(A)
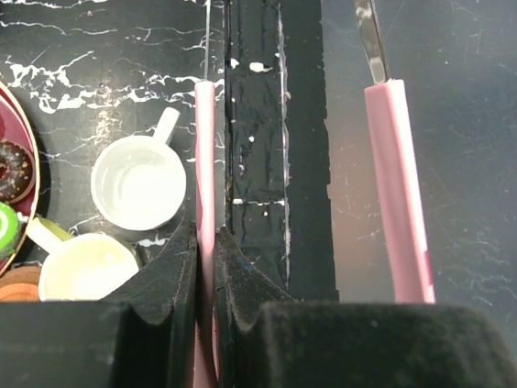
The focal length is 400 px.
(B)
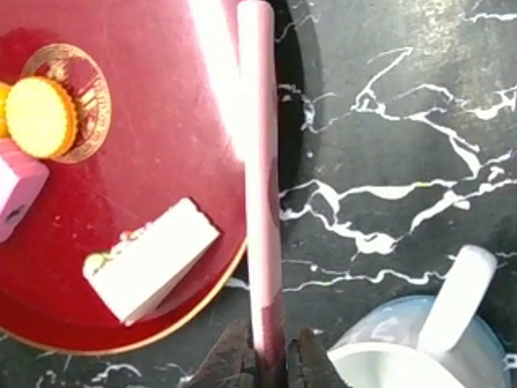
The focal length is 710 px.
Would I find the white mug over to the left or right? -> right
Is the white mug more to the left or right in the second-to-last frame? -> left
